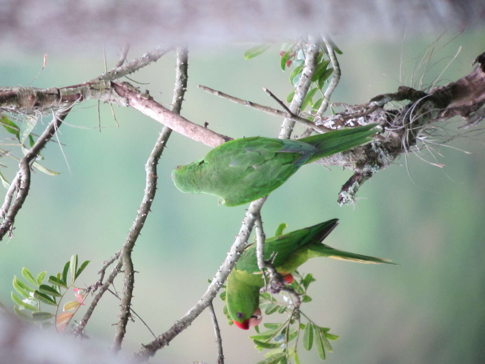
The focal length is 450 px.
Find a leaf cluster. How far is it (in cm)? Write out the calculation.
Pixel: (47, 294)
Endpoints: (14, 311), (89, 261)
Span in the image = sqrt((89 - 14)^2 + (311 - 261)^2) = 90 px
Real span: about 13.6 cm
Distance from the camera = focal length * real span / span in the image = 450 * 13.6 / 90 = 68.0 cm
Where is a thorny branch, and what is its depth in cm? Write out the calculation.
Pixel: (148, 198)
Endpoints: (111, 346), (184, 48)
Span in the image = sqrt((184 - 111)^2 + (346 - 48)^2) = 307 px
Real span: about 48.3 cm
Distance from the camera = focal length * real span / span in the image = 450 * 48.3 / 307 = 70.8 cm
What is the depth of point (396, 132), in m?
0.613
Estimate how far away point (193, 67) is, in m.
0.990
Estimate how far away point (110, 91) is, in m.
0.659
